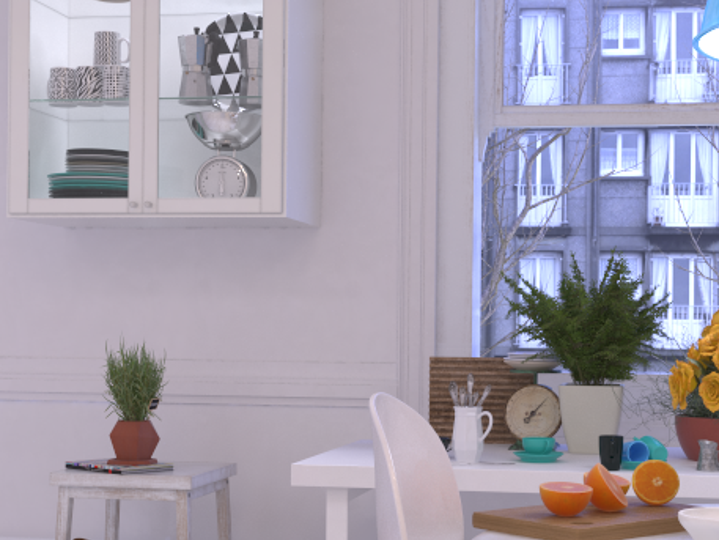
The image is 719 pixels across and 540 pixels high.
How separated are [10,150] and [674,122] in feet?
6.36

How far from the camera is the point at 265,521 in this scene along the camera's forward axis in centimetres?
425

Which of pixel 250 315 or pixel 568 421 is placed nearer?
pixel 568 421

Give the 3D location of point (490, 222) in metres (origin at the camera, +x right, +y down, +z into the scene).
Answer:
(0.70, -0.25, 7.50)

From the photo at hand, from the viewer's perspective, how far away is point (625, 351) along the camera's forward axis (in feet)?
11.4

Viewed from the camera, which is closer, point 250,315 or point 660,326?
point 660,326

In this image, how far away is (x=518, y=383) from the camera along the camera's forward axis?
3.79 metres

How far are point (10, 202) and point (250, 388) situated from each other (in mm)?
885

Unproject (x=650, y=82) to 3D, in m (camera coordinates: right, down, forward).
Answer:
(0.88, -0.57, 4.20)

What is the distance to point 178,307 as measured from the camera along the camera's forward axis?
4338mm

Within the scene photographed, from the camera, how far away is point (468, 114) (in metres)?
4.20

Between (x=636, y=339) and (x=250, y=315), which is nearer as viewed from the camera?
(x=636, y=339)

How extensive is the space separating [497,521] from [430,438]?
6.4 inches

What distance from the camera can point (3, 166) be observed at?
4485mm

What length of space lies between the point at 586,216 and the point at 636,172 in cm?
35

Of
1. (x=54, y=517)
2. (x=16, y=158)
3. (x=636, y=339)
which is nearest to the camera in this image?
(x=636, y=339)

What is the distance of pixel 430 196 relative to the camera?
418 cm

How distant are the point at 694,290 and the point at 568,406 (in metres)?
3.97

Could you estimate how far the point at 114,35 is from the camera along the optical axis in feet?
13.1

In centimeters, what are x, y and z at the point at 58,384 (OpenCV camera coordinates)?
(-93, 36, 439)

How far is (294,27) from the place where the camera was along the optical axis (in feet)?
13.0

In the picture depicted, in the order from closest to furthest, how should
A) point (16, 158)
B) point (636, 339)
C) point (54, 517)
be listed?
point (636, 339) < point (16, 158) < point (54, 517)

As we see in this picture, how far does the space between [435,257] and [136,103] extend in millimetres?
971
